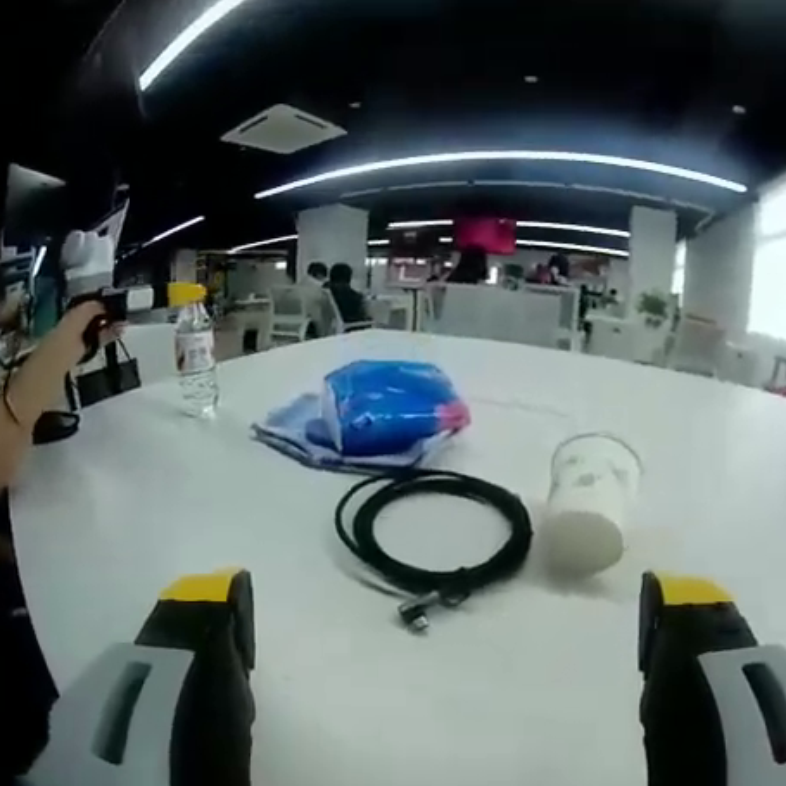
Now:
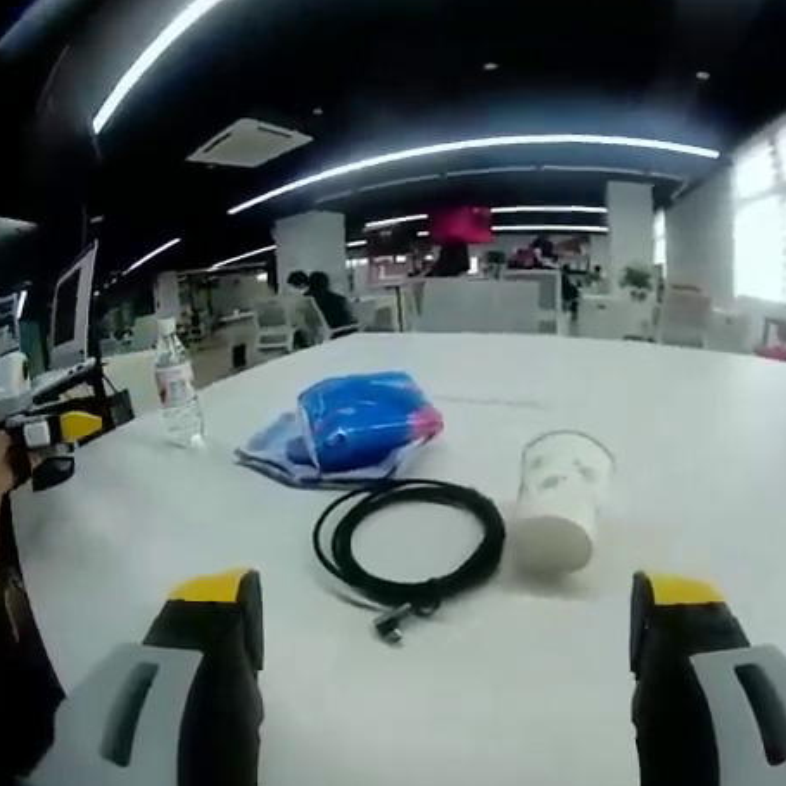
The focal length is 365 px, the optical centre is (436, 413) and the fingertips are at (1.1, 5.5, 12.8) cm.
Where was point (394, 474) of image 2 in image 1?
[419, 463]
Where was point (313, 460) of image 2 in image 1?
[336, 442]
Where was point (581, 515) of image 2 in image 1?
[614, 514]
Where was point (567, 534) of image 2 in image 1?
[601, 531]
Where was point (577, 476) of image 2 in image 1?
[611, 477]
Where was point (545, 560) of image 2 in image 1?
[574, 557]
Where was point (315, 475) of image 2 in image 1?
[336, 458]
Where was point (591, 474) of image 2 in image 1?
[623, 476]
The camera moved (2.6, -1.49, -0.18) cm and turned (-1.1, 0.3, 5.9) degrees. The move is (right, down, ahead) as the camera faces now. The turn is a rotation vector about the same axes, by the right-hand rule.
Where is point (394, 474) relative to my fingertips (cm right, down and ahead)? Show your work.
Match in image 1: (419, 463)
Lens distortion: small
With the camera's turn undone = (419, 463) rotated by (1.1, -0.3, -5.9) degrees = (422, 457)
Parallax in x = 422 − 394 = 28 px
Pixels from centre = 422 − 436 = -14 px
Depth = (focal length × move right − pixels from centre × move ahead) / parallax = (365 × 2.6 − (-14) × (-0.18)) / 28 = (949 − 2.52) / 28 = 946.48 / 28 = 33.8 cm
Right of the camera = (x − centre x) × depth / focal length = (394 − 436) × 33.8 / 365 = -3.9 cm
Down from the camera = (y − centre y) × depth / focal length = (474 − 413) × 33.8 / 365 = 5.6 cm
Offset = (right, down, depth) − fingertips = (-3.9, 5.6, 33.8) − (1.1, 5.5, 12.8) = (-5.0, 0.1, 21.0) cm
Would the fingertips close on that exact spot? no
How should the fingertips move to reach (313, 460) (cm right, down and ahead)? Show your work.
Match in image 1: (336, 442)
Lens distortion: too large to triangulate
Depth by eye ≈ 34.1 cm
Right of the camera ≈ -12.0 cm
Down from the camera ≈ 4.6 cm
Offset = (right, down, depth) − fingertips = (-12.0, 4.6, 34.1) − (1.1, 5.5, 12.8) = (-13.1, -0.9, 21.3) cm
Would the fingertips close on that exact spot? no
